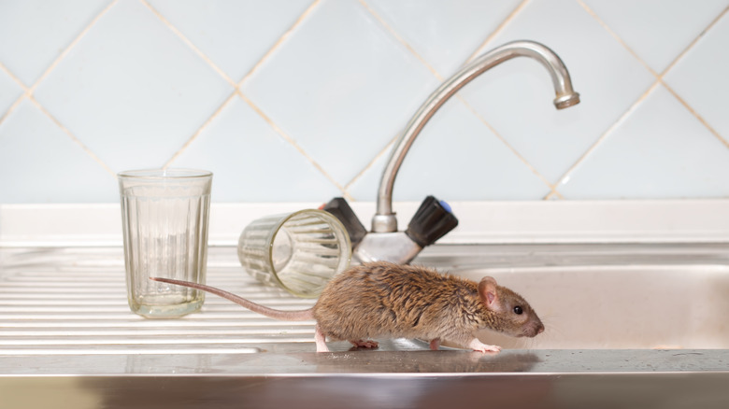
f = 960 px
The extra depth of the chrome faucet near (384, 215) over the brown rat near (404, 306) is 0.164 metres.
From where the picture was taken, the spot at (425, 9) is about 0.895 metres away.
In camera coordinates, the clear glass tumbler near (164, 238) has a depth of 0.670 metres.
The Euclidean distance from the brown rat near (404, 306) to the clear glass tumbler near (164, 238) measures 0.177 metres.
